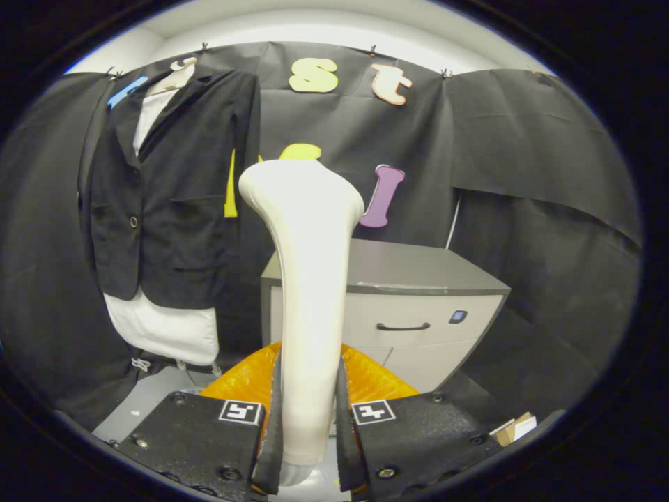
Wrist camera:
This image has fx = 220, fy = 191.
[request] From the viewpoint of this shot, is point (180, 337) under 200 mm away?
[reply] Nope
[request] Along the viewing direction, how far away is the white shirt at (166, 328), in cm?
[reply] 36.5 cm
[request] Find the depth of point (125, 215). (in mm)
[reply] 305 mm
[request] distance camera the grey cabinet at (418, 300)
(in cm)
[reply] 37.4 cm
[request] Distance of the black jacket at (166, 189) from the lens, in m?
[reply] 0.319 m
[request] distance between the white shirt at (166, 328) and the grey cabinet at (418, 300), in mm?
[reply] 528 mm
